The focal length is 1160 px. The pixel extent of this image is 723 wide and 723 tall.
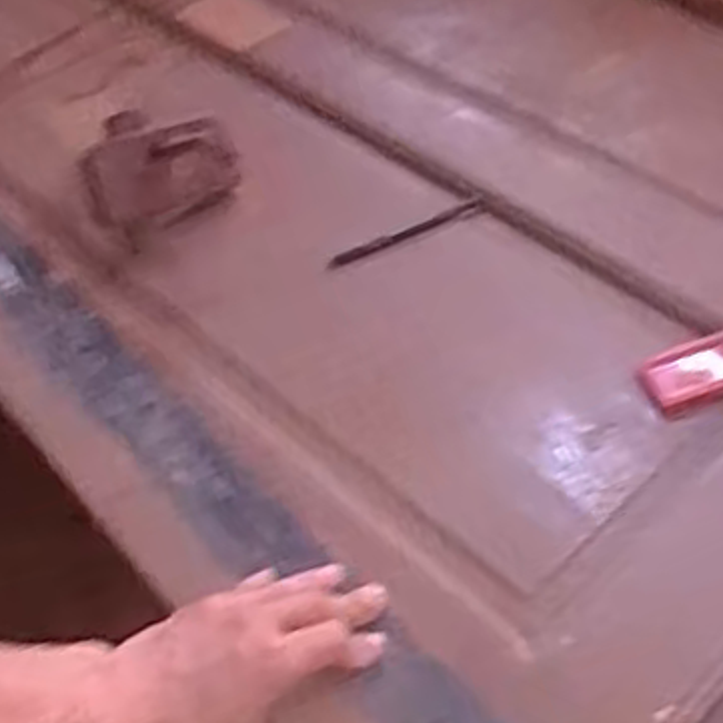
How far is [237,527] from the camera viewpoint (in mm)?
714

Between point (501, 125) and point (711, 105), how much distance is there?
0.647 feet

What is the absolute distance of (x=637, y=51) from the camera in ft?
3.517

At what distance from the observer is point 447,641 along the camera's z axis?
2.191 feet

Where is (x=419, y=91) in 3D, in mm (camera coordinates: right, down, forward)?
(52, -244, 1027)

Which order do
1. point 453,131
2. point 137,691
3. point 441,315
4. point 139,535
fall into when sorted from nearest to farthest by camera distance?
point 137,691 < point 139,535 < point 441,315 < point 453,131

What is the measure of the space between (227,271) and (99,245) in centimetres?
10.5

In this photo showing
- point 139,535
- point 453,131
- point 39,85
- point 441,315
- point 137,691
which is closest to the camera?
point 137,691

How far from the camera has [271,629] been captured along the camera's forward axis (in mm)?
595

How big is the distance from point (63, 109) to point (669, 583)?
2.306 ft

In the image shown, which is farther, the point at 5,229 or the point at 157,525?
the point at 5,229

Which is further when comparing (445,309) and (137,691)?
(445,309)

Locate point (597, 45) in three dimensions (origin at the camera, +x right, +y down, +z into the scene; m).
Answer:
(0.224, -0.300, 1.071)

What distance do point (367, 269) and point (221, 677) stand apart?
1.280 feet

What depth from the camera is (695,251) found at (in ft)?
2.825

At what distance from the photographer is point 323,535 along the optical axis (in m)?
0.717

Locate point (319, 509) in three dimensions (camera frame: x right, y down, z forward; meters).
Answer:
(-0.026, 0.090, 0.733)

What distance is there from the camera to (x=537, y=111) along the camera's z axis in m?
1.000

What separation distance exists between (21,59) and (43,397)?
0.502 metres

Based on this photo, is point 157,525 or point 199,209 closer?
point 157,525

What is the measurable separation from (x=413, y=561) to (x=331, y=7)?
0.654m

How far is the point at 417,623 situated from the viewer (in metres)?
0.675

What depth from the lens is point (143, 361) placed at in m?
0.803
